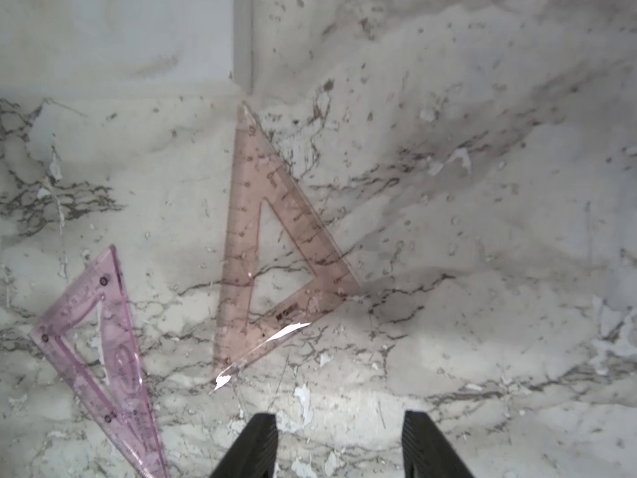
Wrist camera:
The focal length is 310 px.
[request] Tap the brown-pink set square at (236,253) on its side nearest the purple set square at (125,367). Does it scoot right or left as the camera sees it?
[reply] Right.
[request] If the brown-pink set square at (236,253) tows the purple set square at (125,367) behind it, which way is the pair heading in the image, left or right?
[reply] Right.
